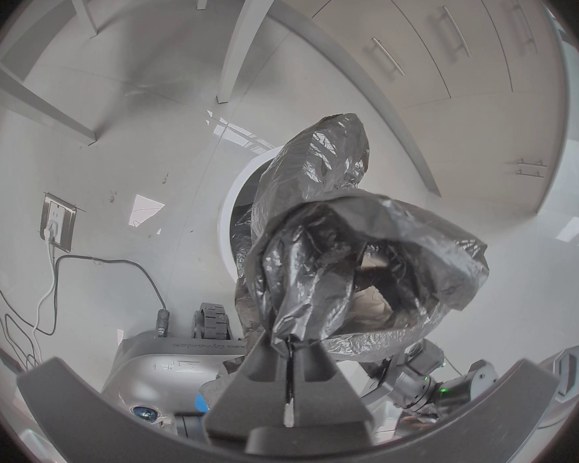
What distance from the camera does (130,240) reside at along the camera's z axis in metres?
0.30

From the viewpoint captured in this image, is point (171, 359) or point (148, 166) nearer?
point (171, 359)

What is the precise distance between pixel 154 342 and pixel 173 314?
0.18 m

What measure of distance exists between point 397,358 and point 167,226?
48.5 centimetres

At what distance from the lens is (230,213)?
0.18 metres

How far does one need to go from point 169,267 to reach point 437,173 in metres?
1.23

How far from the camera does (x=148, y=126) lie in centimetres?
27.3

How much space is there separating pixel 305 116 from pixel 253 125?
175 millimetres

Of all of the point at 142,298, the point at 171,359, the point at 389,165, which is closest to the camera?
the point at 171,359

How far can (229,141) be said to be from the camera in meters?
0.38

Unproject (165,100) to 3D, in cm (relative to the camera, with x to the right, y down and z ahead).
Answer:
(-29.0, -30.6, 27.6)

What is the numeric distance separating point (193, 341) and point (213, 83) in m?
0.58

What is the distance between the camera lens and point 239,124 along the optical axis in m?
0.38

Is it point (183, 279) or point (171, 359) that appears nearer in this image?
point (171, 359)

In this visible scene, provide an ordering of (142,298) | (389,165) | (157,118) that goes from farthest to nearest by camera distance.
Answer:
(389,165) → (142,298) → (157,118)

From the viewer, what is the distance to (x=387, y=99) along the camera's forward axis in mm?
514

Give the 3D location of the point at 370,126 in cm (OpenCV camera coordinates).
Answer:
(34.6, -44.3, 60.5)

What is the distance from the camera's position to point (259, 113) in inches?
15.46

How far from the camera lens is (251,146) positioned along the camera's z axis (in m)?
0.40

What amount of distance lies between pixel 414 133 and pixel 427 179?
498 millimetres

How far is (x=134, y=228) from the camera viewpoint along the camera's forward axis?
0.30 metres

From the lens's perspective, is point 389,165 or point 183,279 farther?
point 389,165

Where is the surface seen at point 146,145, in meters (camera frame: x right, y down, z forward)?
(-0.321, -0.193, 0.282)
